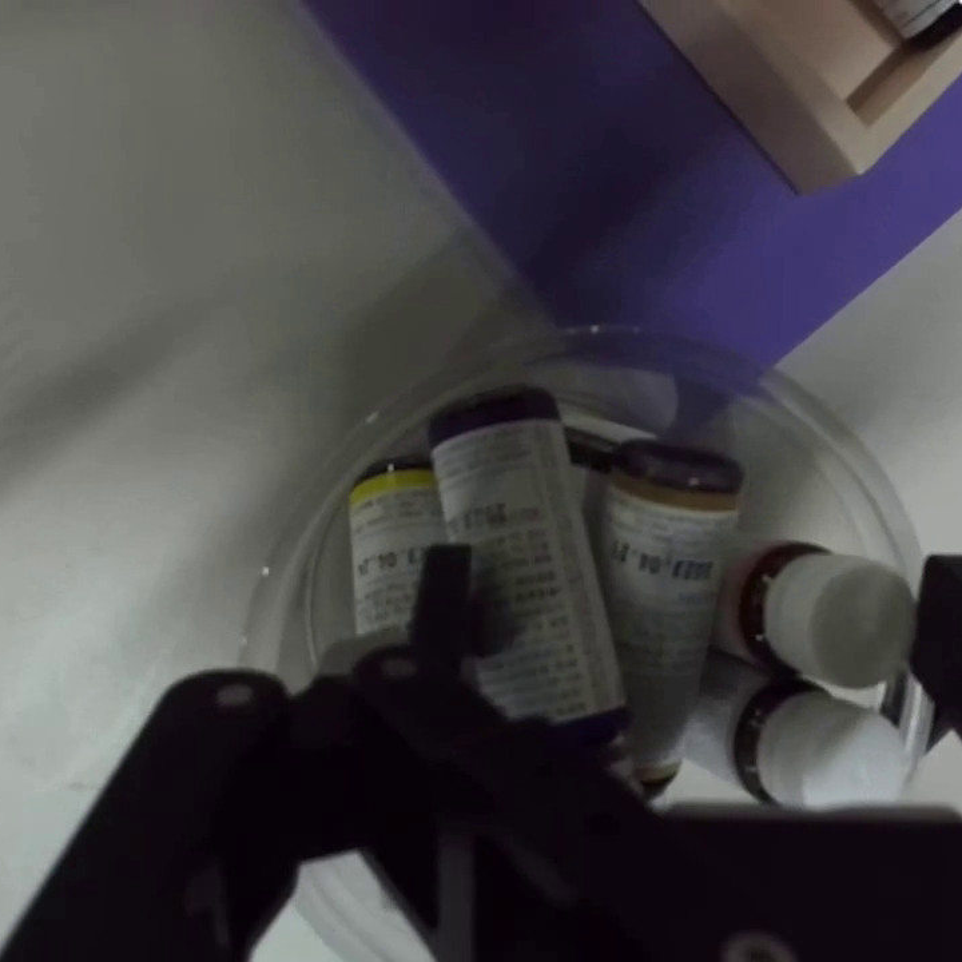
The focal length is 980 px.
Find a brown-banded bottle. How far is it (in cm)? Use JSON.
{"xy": [670, 575], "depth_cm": 16.8}
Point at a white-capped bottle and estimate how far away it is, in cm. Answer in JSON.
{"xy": [842, 619], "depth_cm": 16.3}
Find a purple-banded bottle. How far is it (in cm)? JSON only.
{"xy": [529, 561], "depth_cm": 16.2}
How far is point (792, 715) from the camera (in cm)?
16.5
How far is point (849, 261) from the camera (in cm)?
23.6
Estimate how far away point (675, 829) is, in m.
0.086
